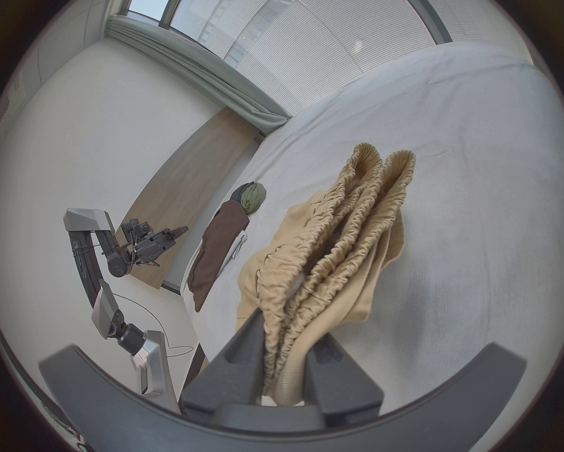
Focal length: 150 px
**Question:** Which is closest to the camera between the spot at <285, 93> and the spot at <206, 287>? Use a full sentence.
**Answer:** When the spot at <285, 93> and the spot at <206, 287> are compared by distance to the camera, the closer is the spot at <206, 287>.

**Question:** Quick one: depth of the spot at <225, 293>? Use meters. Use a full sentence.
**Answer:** The z-distance from the camera to the spot at <225, 293> is 0.365m.

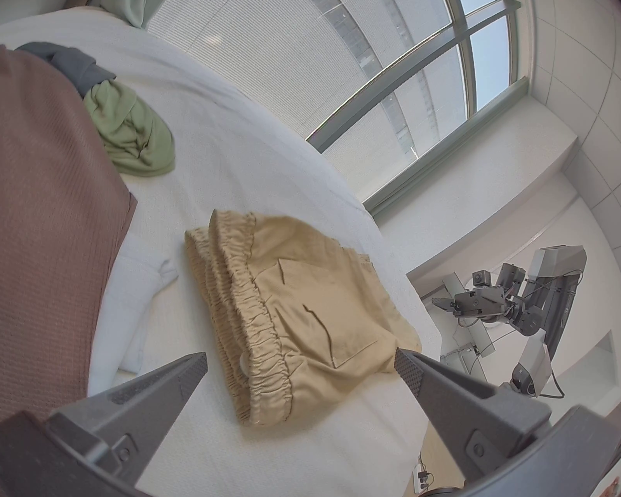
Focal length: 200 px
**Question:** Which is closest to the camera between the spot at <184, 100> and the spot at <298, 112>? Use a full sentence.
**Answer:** When the spot at <184, 100> and the spot at <298, 112> are compared by distance to the camera, the closer is the spot at <184, 100>.

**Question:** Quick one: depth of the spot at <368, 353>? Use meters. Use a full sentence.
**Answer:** The z-distance from the camera to the spot at <368, 353> is 0.197m.

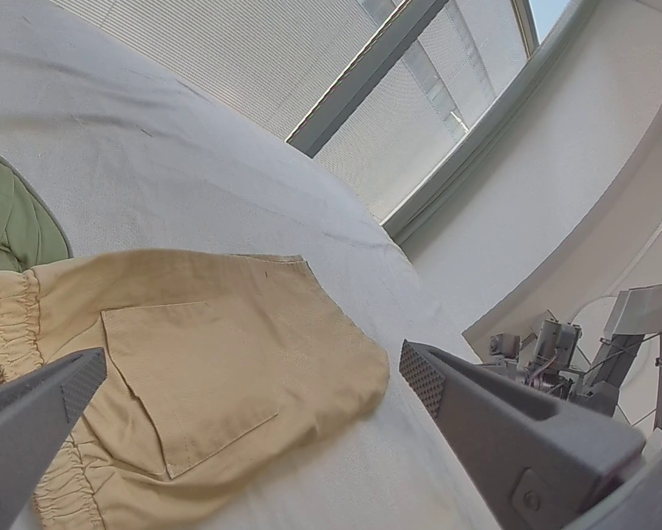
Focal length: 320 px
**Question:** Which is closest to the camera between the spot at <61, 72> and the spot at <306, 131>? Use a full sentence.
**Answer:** When the spot at <61, 72> and the spot at <306, 131> are compared by distance to the camera, the closer is the spot at <61, 72>.

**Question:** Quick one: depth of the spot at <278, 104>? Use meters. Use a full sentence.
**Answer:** The z-distance from the camera to the spot at <278, 104> is 1.329m.

